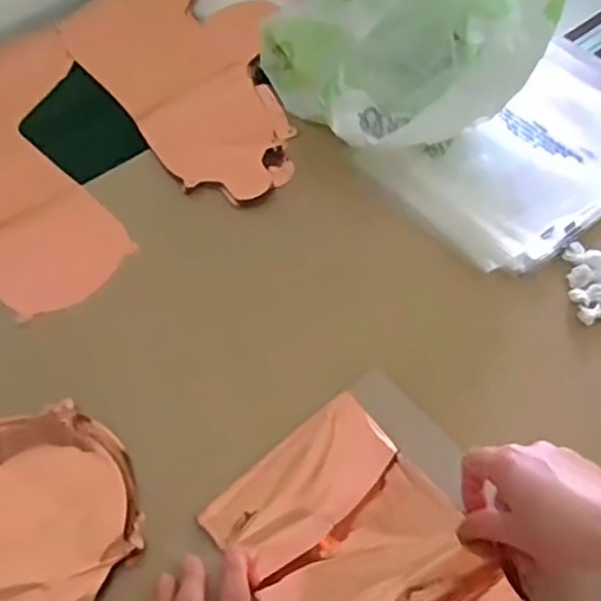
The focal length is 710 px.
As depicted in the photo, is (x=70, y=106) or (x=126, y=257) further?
(x=70, y=106)

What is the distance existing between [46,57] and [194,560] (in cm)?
61.1

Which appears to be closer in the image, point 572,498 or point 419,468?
point 572,498

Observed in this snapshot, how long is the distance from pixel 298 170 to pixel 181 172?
0.109 metres

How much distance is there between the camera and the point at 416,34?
0.762 meters

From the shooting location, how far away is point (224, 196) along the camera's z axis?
0.660m

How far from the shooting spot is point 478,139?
0.658 m

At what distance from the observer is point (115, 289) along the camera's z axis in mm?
623

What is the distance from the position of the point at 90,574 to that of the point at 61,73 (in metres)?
0.559

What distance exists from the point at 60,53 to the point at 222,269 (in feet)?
1.236

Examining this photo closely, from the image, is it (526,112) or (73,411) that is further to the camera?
(526,112)

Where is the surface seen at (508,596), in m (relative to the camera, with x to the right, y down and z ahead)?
(0.124, 0.176, 0.415)

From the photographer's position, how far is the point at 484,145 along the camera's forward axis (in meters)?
0.652

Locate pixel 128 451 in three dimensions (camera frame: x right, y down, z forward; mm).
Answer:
(-124, 110, 534)

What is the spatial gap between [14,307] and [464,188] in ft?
1.290

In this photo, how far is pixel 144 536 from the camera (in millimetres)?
492

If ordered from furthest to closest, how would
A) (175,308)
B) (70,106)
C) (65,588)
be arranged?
1. (70,106)
2. (175,308)
3. (65,588)

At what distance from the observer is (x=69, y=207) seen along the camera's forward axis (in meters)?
0.688

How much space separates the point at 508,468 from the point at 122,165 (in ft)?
1.581

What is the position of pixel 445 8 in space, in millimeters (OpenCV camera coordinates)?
(154, -309, 745)

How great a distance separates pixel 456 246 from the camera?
588 millimetres

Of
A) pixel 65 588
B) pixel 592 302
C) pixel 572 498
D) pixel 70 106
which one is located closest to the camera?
pixel 572 498

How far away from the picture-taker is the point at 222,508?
19.08 inches
